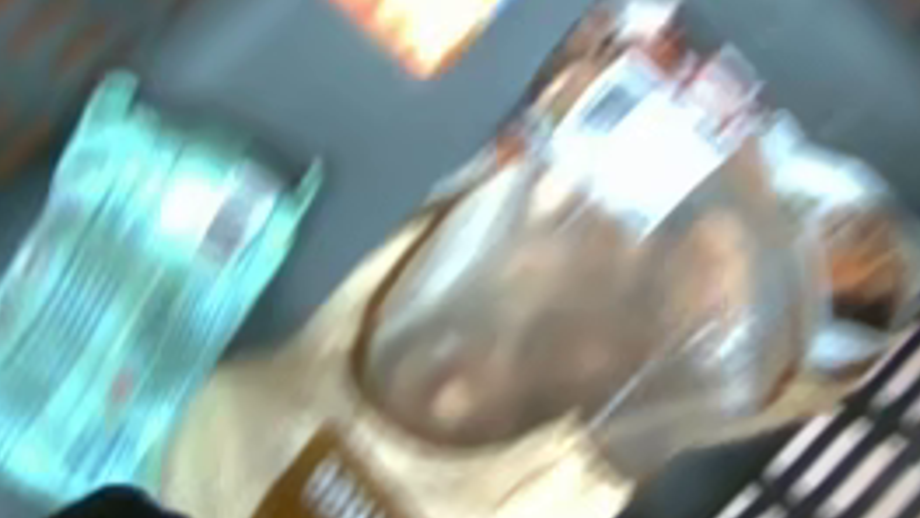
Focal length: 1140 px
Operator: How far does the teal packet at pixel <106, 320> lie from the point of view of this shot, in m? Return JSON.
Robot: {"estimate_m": 0.341}
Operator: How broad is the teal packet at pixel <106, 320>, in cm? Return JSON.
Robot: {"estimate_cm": 6.7}
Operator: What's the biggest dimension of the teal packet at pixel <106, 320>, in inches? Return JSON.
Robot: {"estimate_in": 4.5}
